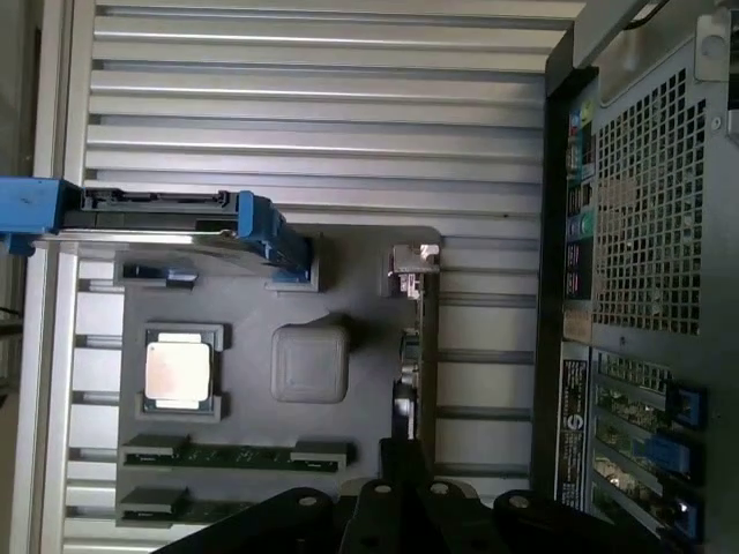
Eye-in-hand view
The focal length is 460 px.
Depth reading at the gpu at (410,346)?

9.2 inches

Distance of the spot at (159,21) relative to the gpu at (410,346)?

11.7 inches

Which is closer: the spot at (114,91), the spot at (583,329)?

the spot at (583,329)

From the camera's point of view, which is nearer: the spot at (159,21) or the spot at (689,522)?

the spot at (689,522)

